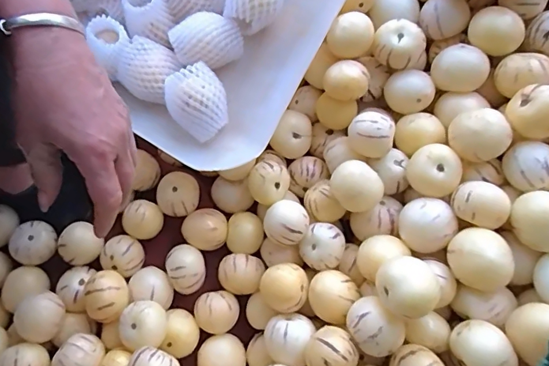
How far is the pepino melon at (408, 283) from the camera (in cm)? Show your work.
Edges: (375, 287), (440, 287)
Physical size ≈ 5.8 cm
Size in pixels = 440 − 375 = 65 px
Focal length ≈ 450 px
Distance = focal length × physical size ÷ size in pixels = 450 × 5.8 ÷ 65 = 40.2 cm
